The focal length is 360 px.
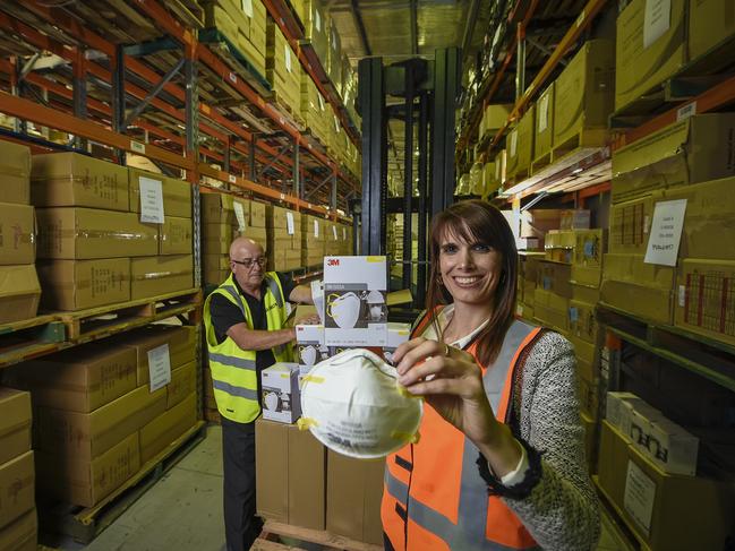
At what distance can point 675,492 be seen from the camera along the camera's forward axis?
200cm

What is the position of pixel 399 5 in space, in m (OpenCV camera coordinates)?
(0.58, -4.93, 6.61)

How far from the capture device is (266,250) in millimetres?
4953

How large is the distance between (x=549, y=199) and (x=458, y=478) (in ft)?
18.1

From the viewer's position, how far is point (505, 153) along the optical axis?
4.84 meters

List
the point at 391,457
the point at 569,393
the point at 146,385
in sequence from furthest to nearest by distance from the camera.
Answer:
1. the point at 146,385
2. the point at 391,457
3. the point at 569,393

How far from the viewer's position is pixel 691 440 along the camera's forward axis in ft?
6.61

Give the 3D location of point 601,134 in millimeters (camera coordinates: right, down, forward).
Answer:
(1709, -1032, 2645)

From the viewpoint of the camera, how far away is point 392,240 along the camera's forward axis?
10.4m

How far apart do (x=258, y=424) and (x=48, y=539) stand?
1.78 meters

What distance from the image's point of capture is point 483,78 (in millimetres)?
6270

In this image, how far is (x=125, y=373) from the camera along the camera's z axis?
278 centimetres

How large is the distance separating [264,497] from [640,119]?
341 cm

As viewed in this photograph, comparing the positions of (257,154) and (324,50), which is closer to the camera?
(324,50)

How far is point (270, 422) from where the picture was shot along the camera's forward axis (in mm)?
2271

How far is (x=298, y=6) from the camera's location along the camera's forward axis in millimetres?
5008

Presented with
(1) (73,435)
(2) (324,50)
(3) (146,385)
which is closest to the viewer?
(1) (73,435)

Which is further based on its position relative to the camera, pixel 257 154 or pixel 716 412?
pixel 257 154

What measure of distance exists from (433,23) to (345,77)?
80.3 inches

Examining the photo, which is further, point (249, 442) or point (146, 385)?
point (146, 385)

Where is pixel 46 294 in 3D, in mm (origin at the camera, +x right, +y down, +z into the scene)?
(-2049, 123, 2318)

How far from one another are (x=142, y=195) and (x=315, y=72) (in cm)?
454

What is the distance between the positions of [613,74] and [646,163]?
40.8 inches
